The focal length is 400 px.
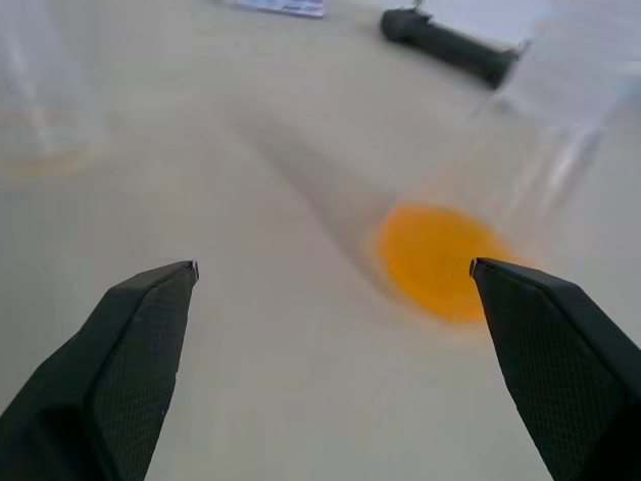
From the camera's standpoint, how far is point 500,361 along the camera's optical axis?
8.8cm

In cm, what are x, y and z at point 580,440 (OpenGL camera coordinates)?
(4.1, -3.2, -6.3)

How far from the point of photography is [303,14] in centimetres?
60.6

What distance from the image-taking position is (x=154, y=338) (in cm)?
7.5

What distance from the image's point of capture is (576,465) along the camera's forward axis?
64 mm

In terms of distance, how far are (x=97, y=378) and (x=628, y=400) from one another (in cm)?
7.5

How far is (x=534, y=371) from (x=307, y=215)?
0.22 metres

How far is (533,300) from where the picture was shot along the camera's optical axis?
7.6 centimetres

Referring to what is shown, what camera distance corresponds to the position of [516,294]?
0.268 ft

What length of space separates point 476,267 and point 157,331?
7.7cm

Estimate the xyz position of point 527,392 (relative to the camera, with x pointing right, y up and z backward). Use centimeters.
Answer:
(3.9, -2.9, -7.6)

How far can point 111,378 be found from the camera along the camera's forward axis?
0.195 feet

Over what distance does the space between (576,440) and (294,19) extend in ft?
2.07

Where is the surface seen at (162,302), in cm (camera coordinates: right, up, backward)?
(-3.1, -1.2, -8.0)

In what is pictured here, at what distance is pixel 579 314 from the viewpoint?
0.07 meters

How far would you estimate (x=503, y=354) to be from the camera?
0.09m
